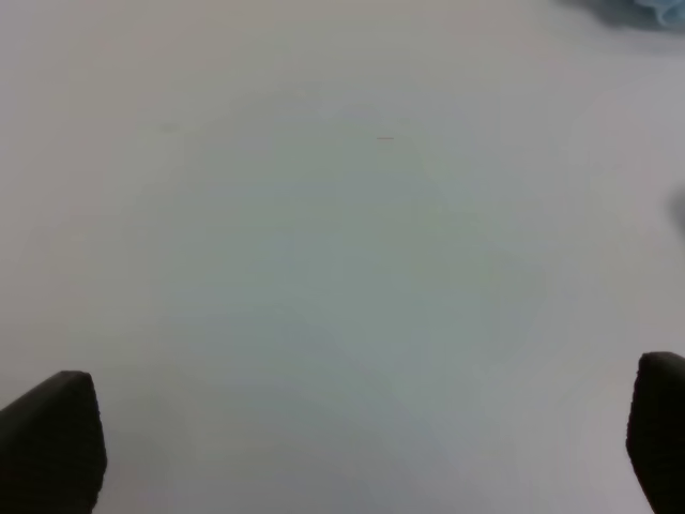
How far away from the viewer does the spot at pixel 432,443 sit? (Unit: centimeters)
about 34.5 centimeters

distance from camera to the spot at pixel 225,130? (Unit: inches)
about 17.4 inches

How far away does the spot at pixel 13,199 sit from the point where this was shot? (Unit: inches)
about 16.4 inches

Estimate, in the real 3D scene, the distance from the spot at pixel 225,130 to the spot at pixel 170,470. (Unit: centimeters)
about 22.2 centimeters

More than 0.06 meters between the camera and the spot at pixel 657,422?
yep

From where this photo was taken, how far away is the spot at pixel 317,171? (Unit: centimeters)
about 42.7 centimeters

